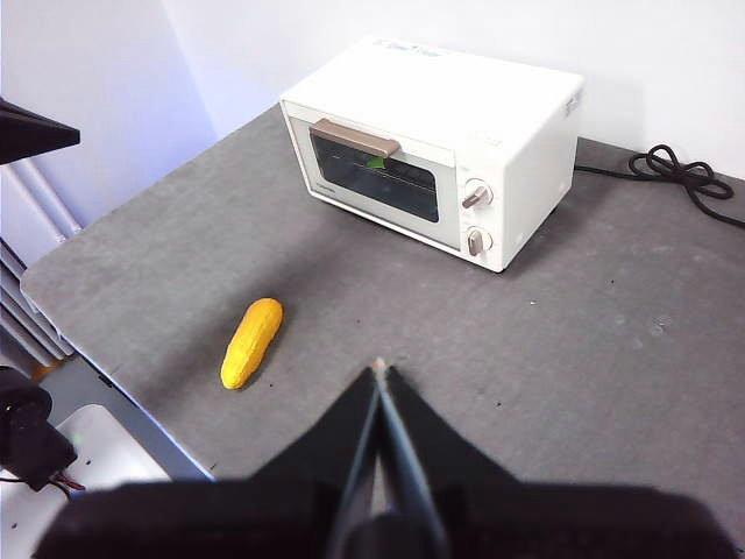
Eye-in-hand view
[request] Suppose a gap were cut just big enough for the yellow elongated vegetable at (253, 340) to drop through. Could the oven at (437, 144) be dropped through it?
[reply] no
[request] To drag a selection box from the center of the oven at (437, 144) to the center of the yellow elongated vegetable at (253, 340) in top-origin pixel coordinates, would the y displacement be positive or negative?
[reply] positive
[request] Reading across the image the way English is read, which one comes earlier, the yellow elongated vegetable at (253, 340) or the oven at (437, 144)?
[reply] the yellow elongated vegetable
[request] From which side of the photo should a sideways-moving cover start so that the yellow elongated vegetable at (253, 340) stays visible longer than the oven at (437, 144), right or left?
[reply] right
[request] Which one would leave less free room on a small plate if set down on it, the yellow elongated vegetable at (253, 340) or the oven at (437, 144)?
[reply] the oven
